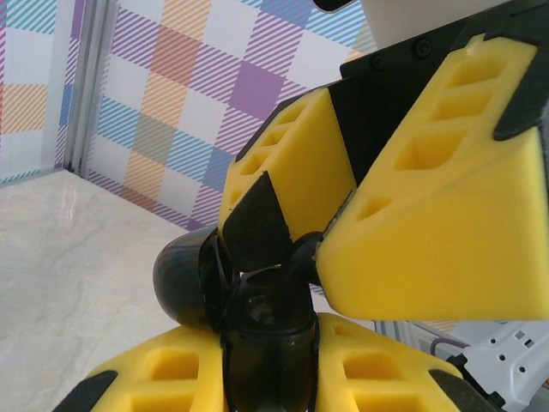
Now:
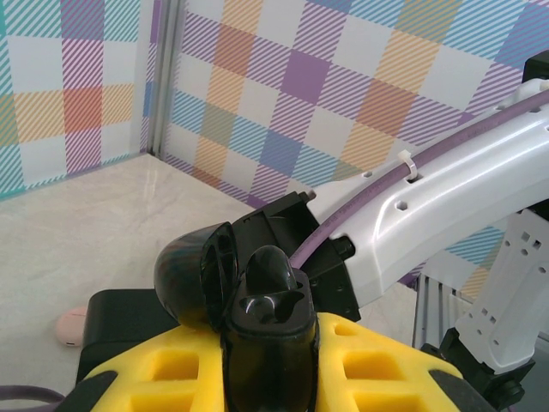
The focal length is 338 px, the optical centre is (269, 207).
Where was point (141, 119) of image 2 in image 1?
[58, 128]
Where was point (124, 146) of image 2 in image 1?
[34, 160]
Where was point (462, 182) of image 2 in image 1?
out of view
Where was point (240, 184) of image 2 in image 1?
[179, 206]
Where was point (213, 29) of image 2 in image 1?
[150, 30]
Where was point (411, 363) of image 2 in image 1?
on the gripper
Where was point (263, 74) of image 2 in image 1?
[209, 85]
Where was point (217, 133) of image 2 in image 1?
[153, 148]
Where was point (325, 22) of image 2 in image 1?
[280, 35]
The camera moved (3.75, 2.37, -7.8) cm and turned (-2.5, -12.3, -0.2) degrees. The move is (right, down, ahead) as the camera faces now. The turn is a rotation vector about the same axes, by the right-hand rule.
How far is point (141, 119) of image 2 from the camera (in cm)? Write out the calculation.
In image 1: (58, 128)
Lens distortion: small
Corrected for the turn = (58, 128) rotated by (2.5, 12.3, 0.2) degrees = (147, 120)
Disparity in x = 147 - 141 = 6 px, too small to triangulate
Estimated depth ≈ 84.1 cm
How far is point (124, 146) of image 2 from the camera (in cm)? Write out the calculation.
In image 1: (34, 160)
Lens distortion: small
Corrected for the turn = (34, 160) rotated by (2.5, 12.3, 0.2) degrees = (128, 150)
Disparity in x = 128 - 124 = 4 px, too small to triangulate
Estimated depth ≈ 82.7 cm
